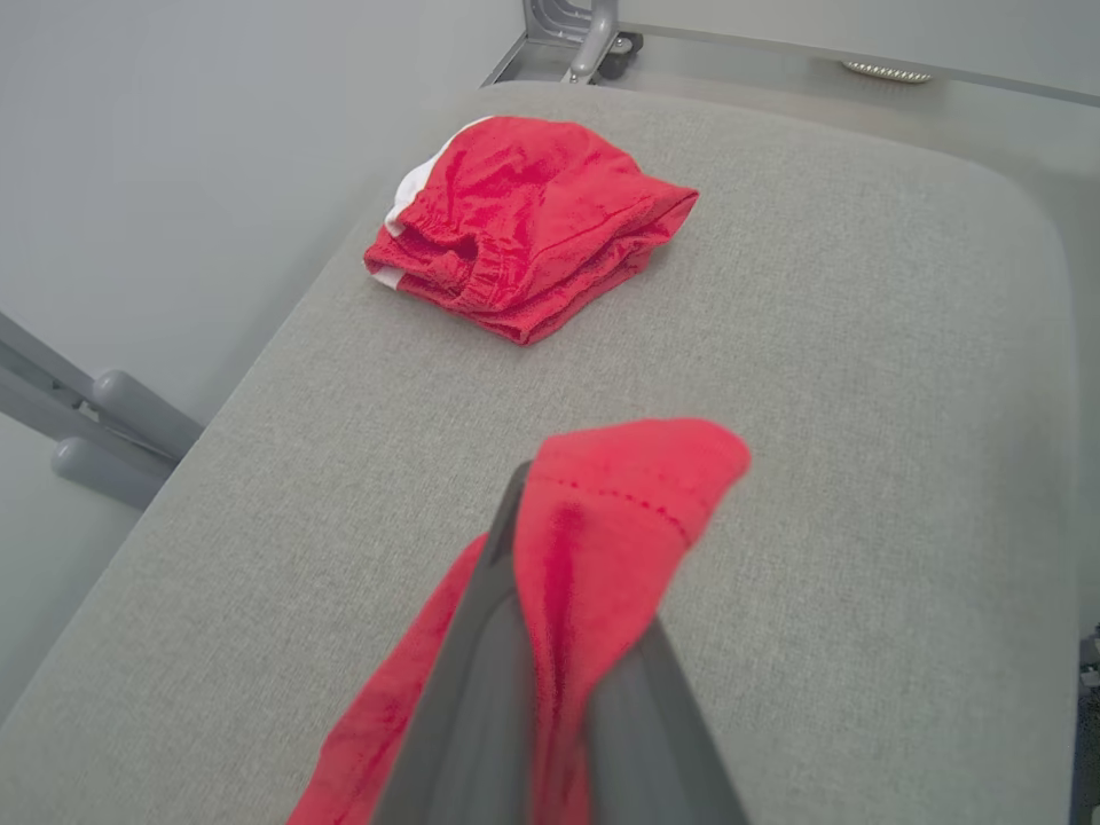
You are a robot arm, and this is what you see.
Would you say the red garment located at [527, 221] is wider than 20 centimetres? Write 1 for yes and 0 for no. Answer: 0
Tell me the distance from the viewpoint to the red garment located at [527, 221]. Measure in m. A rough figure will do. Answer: 0.35 metres
